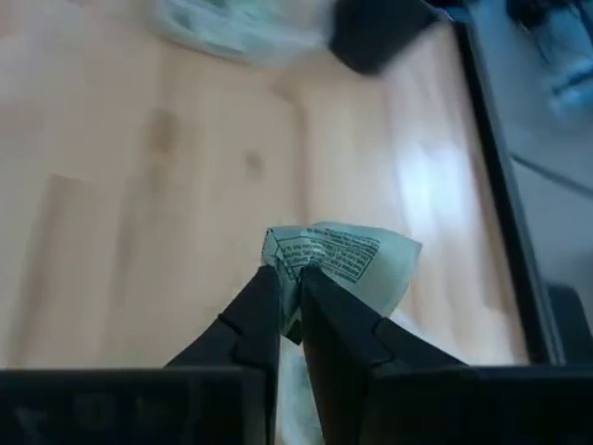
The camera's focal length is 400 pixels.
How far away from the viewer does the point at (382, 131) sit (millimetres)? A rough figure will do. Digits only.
384
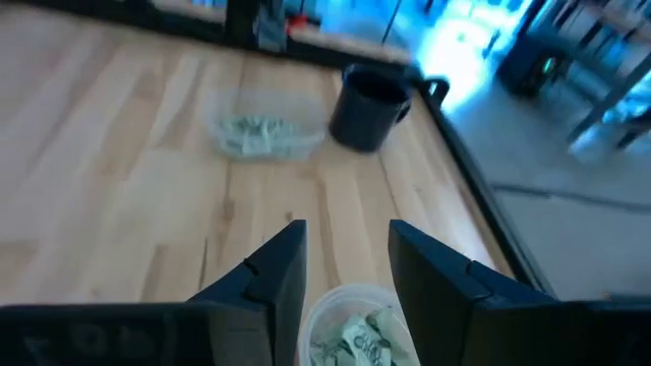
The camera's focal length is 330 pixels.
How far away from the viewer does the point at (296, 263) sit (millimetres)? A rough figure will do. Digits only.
82
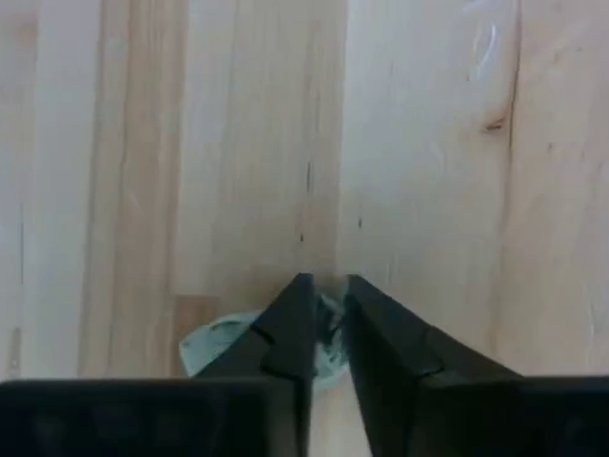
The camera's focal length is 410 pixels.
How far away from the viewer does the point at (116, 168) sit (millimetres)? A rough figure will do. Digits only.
108
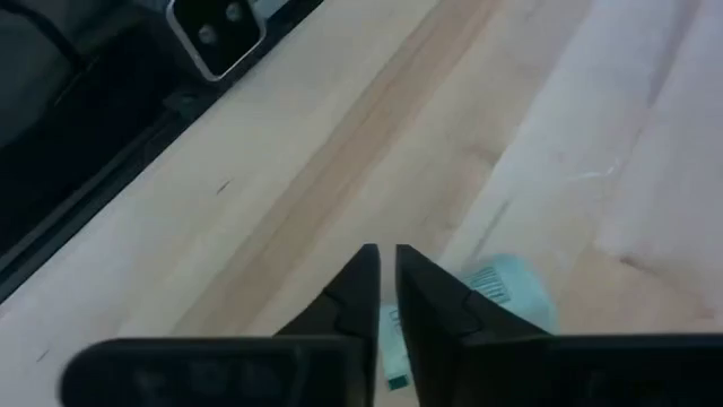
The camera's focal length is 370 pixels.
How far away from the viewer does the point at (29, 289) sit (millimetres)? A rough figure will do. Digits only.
153
